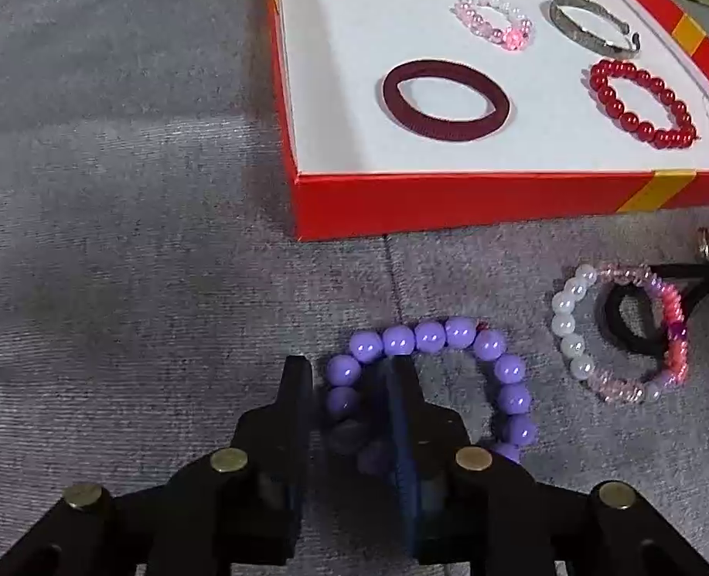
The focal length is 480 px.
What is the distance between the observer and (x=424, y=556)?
0.238ft

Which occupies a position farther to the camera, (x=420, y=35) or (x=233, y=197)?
(x=420, y=35)

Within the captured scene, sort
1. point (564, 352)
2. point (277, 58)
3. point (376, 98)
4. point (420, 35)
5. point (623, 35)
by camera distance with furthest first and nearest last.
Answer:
point (623, 35) > point (420, 35) > point (376, 98) > point (277, 58) > point (564, 352)

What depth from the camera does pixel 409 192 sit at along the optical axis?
0.452ft

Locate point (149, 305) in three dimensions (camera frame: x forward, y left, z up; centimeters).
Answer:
(13.9, 6.4, -0.6)

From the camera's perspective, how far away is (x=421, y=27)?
21.5 centimetres

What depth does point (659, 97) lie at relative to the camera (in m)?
0.21

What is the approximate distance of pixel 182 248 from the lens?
14.9 centimetres

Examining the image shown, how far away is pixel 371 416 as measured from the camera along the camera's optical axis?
0.13 meters

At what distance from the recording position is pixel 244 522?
0.233 feet

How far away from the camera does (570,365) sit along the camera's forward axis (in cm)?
13.7

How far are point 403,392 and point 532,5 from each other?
256 millimetres

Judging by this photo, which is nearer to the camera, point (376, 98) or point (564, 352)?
point (564, 352)

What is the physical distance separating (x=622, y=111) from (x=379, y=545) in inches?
8.07

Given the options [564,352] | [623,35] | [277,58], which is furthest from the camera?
[623,35]

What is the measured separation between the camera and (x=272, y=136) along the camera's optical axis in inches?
6.98

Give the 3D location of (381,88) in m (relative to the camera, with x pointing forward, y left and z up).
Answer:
(0.189, -0.012, 0.084)

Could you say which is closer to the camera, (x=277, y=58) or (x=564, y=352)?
(x=564, y=352)

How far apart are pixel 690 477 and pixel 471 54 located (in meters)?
0.20

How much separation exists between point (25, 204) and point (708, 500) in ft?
0.90

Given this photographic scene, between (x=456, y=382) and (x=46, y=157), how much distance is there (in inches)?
7.16

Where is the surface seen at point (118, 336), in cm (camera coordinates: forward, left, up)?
(13.2, 7.2, -1.6)

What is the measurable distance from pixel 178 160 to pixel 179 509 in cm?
13.8
